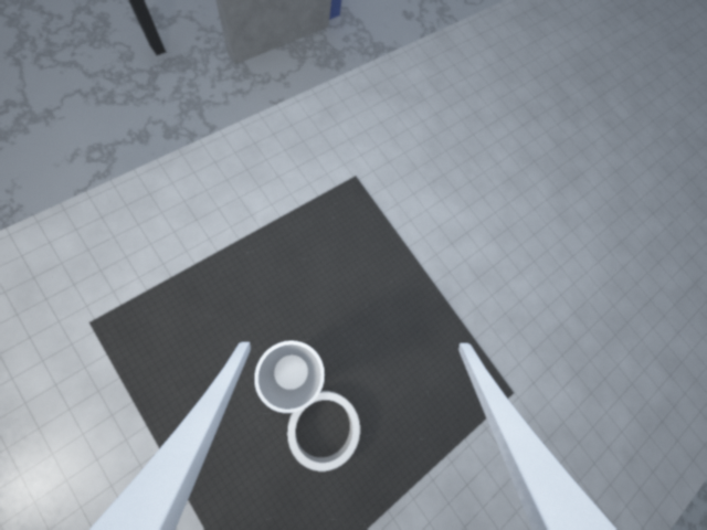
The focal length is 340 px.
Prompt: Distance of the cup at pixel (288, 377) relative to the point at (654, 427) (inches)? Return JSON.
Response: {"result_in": 23.2}

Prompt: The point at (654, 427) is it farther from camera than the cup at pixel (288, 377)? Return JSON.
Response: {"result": true}

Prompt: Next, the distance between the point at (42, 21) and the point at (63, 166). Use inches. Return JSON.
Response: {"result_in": 30.1}

